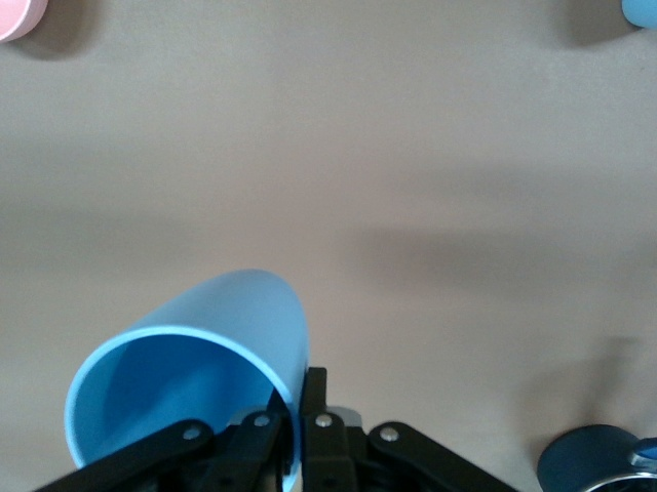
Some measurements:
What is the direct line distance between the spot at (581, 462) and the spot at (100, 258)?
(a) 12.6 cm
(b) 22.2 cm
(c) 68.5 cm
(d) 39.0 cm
(c)
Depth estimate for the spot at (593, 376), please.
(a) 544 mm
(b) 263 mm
(a)
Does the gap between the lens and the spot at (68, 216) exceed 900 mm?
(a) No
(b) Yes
(a)
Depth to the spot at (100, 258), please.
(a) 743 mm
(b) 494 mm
(b)
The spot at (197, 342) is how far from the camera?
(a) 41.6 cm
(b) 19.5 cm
(b)
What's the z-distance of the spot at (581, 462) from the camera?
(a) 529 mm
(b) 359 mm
(a)
